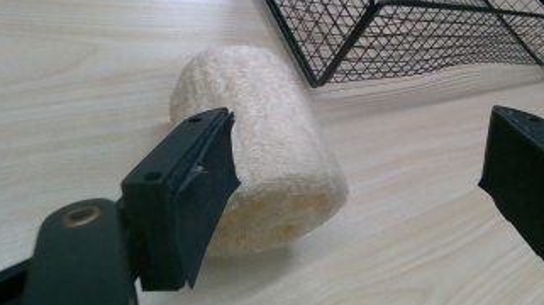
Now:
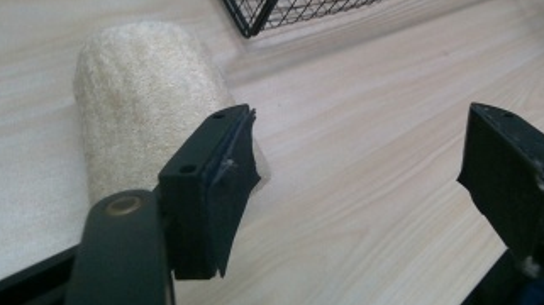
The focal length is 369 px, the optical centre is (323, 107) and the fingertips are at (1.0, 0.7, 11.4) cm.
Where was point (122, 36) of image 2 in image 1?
[227, 53]
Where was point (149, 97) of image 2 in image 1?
[249, 102]
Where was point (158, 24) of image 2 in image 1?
[256, 48]
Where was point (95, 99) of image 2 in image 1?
[197, 103]
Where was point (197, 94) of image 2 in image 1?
[288, 105]
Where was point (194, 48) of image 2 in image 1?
[283, 71]
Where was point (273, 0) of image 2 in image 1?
[346, 49]
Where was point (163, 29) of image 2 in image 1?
[260, 52]
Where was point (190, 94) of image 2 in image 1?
[283, 104]
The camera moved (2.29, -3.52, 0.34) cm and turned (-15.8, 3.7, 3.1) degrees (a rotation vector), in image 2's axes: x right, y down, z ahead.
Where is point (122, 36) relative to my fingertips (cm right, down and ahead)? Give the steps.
In image 1: (227, 53)
Lens distortion: small
Without the rotation = (227, 53) rotated by (15.8, -3.7, -3.1) degrees = (186, -54)
Shift in y = -54 - 36 = -90 px
Pixels from centre = -54 - 107 = -161 px
Depth = (focal length × move down - pixels from centre × move ahead) / shift = (369 × (-3.52) - (-161) × 0.34) / (-90) = (-1298.88 - (-54.74)) / (-90) = -1244.14 / (-90) = 13.8 cm
Right of the camera = (x - centre x) × depth / focal length = (122 - 323) × 13.8 / 369 = -7.5 cm
Down from the camera = (y - centre y) × depth / focal length = (36 - 107) × 13.8 / 369 = -2.7 cm
From the fingertips = (right, down, depth) - fingertips = (-7.5, -2.7, 13.8) - (1.0, 0.7, 11.4) = (-8.5, -3.4, 2.4) cm
Would the fingertips close on that exact spot? no
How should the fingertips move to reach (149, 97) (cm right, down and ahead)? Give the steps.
In image 1: (249, 102)
Lens distortion: small
Without the rotation = (249, 102) rotated by (15.8, -3.7, -3.1) degrees = (217, 1)
Shift in y = 1 - 97 = -96 px
Pixels from centre = 1 - 107 = -106 px
Depth = (focal length × move down - pixels from centre × move ahead) / shift = (369 × (-3.52) - (-106) × 0.34) / (-96) = (-1298.88 - (-36.04)) / (-96) = -1262.84 / (-96) = 13.2 cm
Right of the camera = (x - centre x) × depth / focal length = (149 - 323) × 13.2 / 369 = -6.2 cm
Down from the camera = (y - centre y) × depth / focal length = (97 - 107) × 13.2 / 369 = -0.4 cm
From the fingertips = (right, down, depth) - fingertips = (-6.2, -0.4, 13.2) - (1.0, 0.7, 11.4) = (-7.2, -1.1, 1.8) cm
Would the fingertips close on that exact spot? no
